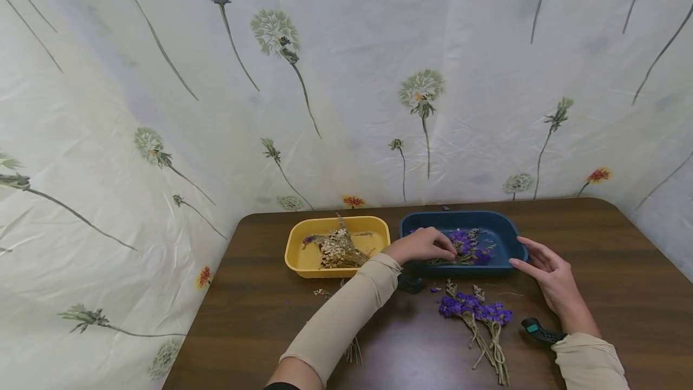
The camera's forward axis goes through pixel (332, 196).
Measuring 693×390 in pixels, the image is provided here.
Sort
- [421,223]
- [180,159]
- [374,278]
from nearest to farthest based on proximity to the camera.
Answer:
[374,278] → [180,159] → [421,223]

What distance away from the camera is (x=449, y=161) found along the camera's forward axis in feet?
2.032

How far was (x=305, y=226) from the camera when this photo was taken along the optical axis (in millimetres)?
703

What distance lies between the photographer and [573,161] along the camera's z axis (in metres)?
0.619

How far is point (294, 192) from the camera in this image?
2.464 feet

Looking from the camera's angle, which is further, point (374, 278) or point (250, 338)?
point (250, 338)

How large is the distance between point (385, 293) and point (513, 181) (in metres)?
0.487

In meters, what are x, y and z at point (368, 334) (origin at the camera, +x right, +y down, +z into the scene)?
(0.069, 0.296, 0.516)

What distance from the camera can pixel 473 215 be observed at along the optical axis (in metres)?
0.645

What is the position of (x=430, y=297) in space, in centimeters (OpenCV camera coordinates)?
(20.2, 23.4, 55.4)

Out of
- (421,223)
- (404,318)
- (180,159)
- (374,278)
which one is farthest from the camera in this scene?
(421,223)

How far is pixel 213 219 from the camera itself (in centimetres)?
72.9

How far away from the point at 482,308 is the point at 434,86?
1.543ft

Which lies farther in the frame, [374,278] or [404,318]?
[404,318]

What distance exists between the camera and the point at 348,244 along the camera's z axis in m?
0.620

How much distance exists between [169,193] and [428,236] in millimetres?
553

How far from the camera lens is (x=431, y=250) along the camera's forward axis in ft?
1.636

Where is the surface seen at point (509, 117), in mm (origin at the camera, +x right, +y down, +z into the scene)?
(357, -175, 540)

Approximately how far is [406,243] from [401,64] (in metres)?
0.356

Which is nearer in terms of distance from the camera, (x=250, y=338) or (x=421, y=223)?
(x=250, y=338)

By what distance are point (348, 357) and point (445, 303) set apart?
0.216 m

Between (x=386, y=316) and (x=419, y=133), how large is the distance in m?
0.433

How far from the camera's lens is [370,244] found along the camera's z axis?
2.200 ft
